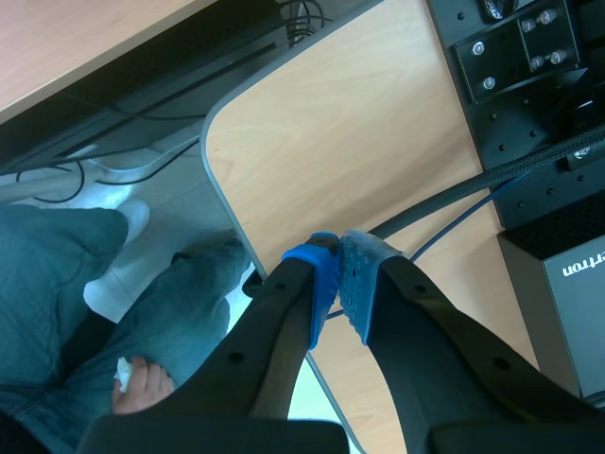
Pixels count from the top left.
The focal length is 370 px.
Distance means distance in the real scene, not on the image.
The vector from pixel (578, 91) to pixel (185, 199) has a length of 926 millimetres.
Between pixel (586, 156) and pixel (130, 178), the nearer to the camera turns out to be pixel (586, 156).
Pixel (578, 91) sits 310 millimetres from the camera.
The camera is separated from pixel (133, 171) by 1014 millimetres.
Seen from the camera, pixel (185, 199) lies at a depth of 1042 millimetres.
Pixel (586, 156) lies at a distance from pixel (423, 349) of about 350 millimetres.
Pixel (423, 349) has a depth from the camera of 82 millimetres.
